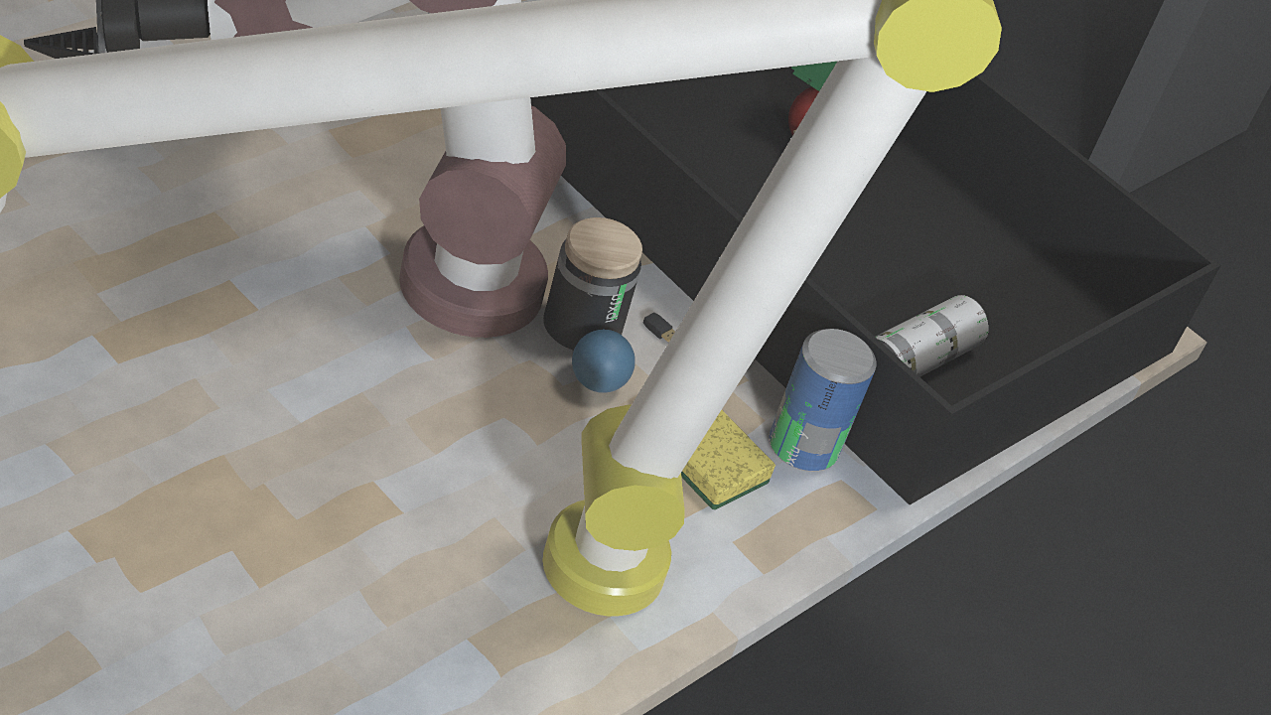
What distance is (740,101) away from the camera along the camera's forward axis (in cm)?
217.7

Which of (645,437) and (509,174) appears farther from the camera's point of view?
(509,174)

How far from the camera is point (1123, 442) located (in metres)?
2.89

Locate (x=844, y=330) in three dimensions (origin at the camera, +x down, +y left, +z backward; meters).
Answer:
(-0.024, -0.185, -1.790)

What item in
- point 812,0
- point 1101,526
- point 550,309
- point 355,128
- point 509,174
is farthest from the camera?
point 1101,526

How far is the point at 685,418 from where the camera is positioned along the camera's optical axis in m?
1.51

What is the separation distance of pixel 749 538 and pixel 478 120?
0.42m

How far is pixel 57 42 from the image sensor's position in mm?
1798

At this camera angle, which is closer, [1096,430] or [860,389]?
[860,389]

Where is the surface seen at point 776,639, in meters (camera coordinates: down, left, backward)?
(0.347, -0.175, -2.497)

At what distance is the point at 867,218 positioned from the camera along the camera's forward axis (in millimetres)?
2080

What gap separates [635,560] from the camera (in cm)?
163.3

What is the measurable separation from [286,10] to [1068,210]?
816 mm

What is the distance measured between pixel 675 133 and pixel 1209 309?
135.0cm

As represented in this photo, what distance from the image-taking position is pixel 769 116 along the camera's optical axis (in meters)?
2.17

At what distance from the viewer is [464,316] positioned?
71.51 inches

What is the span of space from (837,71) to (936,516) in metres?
0.61
